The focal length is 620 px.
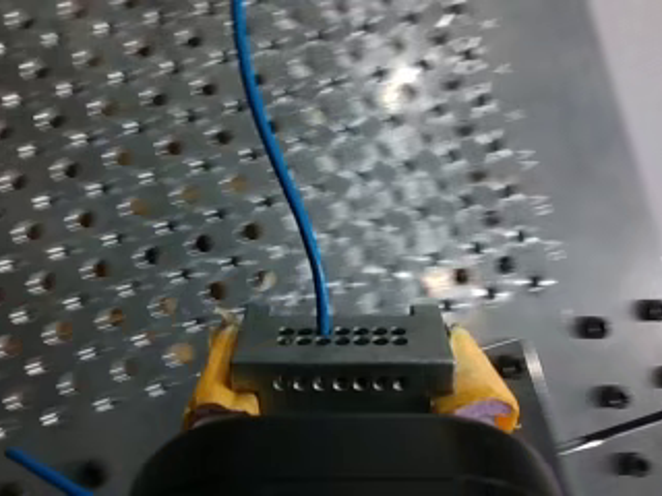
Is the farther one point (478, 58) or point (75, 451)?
point (478, 58)

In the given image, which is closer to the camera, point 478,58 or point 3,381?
point 3,381

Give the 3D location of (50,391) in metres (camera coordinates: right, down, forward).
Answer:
(-0.105, 0.054, 0.234)

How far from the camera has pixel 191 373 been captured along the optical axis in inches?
9.49

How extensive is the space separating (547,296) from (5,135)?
225mm

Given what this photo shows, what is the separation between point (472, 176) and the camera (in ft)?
0.862

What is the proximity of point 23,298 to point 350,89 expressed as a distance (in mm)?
151

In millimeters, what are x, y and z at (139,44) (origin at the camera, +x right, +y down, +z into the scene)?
(-75, -80, 248)

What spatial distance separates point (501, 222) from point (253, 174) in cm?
10.6

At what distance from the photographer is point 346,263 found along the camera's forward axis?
25.3 centimetres

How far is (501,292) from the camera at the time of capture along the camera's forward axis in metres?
0.261

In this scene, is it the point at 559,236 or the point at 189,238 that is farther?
the point at 559,236

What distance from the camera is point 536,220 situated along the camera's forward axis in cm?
26.5

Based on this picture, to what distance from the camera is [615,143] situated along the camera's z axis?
273 millimetres

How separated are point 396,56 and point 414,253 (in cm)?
8.2

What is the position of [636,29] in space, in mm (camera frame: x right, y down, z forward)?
(146, -104, 301)

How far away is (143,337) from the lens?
240 mm

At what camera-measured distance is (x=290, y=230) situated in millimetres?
250

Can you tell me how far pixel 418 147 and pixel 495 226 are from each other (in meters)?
0.046

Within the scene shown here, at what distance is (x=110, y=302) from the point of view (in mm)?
239

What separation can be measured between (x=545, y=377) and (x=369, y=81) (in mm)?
144
